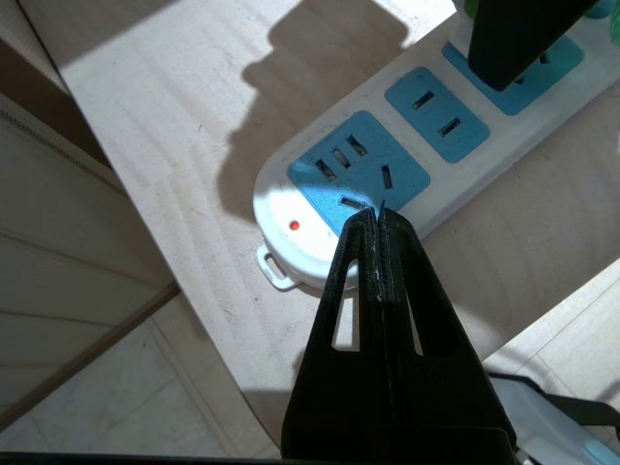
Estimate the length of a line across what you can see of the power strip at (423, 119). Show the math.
Actual size ≈ 5.6 cm
Edges: (385, 68), (479, 192)
Size in pixels = sqrt((479 - 385)^2 + (192 - 68)^2) = 156 px
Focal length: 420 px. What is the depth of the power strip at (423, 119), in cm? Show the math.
Depth = focal length * actual size / size in pixels = 420 * 5.6 / 156 = 15.1 cm
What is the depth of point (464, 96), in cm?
14.6
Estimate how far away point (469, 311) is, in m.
0.159
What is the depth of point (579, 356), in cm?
80.0
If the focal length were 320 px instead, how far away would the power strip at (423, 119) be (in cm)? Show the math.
Depth = focal length * actual size / size in pixels = 320 * 5.6 / 156 = 11.5 cm
